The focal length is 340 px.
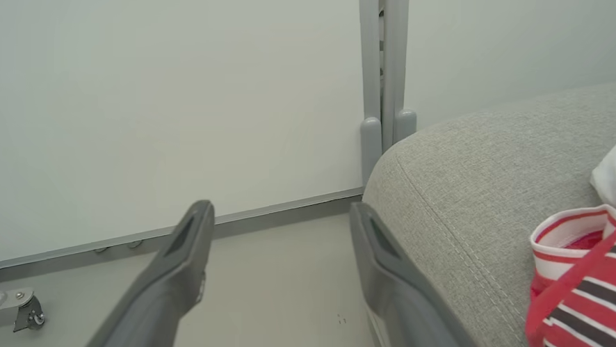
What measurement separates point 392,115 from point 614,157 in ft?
1.472

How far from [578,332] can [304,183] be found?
1.917 feet

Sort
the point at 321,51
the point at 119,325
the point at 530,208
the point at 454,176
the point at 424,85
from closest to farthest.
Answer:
1. the point at 119,325
2. the point at 530,208
3. the point at 454,176
4. the point at 321,51
5. the point at 424,85

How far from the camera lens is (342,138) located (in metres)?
0.676

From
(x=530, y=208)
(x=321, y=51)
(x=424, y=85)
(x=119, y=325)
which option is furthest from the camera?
(x=424, y=85)

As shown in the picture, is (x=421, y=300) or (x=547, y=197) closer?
(x=421, y=300)

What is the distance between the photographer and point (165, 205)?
680 millimetres

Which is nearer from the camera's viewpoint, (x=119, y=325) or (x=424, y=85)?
(x=119, y=325)

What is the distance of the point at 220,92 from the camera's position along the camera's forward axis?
582 millimetres

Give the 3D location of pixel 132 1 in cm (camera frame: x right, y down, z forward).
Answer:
(-26.0, -25.6, 48.3)

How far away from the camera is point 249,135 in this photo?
0.635 m

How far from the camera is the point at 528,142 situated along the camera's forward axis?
31.8 cm

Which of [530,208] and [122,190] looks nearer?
[530,208]

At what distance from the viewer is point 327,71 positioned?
0.603 m

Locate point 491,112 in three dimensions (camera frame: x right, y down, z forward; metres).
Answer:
(0.196, -0.066, 0.393)

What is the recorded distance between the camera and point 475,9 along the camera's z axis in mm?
597

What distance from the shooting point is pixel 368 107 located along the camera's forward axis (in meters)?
0.654

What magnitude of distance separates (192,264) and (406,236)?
10.56 inches

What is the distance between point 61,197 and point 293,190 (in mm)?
469

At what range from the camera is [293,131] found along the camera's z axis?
0.648 meters

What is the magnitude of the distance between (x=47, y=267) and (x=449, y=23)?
1.007 metres

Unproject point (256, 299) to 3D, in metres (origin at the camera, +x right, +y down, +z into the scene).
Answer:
(-0.097, 0.235, 0.625)

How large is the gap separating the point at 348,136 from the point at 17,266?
0.840 m
